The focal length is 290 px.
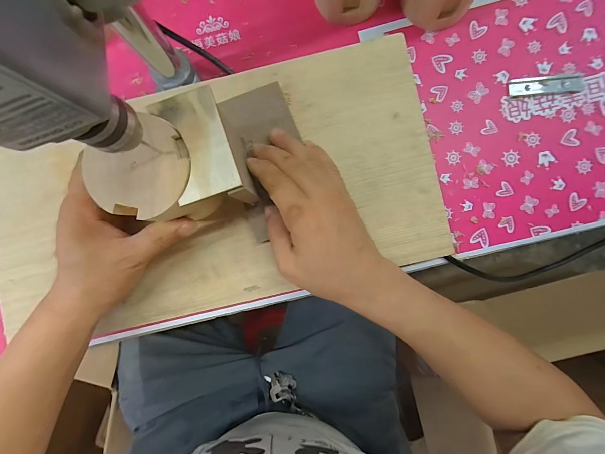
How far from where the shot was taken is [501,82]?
0.317 metres

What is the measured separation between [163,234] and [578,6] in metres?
0.492

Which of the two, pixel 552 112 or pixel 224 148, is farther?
pixel 552 112

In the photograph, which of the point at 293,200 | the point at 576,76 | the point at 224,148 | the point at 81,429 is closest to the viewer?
the point at 224,148

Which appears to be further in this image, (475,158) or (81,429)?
(81,429)

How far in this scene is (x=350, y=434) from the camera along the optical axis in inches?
15.90

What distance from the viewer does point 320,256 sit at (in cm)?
23.2

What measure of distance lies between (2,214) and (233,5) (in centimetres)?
35.5

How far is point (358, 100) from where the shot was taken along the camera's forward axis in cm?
30.0

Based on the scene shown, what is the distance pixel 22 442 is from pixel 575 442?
43.9 cm

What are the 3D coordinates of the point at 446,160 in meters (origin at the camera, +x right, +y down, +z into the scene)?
(0.164, -0.075, 0.325)

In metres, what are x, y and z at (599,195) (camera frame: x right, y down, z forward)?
(0.331, -0.035, 0.317)

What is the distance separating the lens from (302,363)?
0.450 meters

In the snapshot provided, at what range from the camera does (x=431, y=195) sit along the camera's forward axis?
299mm

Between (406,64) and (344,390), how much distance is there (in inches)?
17.05

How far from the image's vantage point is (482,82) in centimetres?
32.0

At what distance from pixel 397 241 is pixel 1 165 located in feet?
1.452

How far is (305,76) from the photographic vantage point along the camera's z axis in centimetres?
30.4

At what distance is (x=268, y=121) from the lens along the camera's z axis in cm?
29.1

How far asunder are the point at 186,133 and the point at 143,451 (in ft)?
1.550

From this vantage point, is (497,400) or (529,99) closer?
(497,400)

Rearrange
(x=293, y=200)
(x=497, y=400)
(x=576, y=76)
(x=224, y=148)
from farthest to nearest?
(x=576, y=76) > (x=497, y=400) > (x=293, y=200) > (x=224, y=148)

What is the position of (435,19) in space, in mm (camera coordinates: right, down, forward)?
(142, -221, 303)
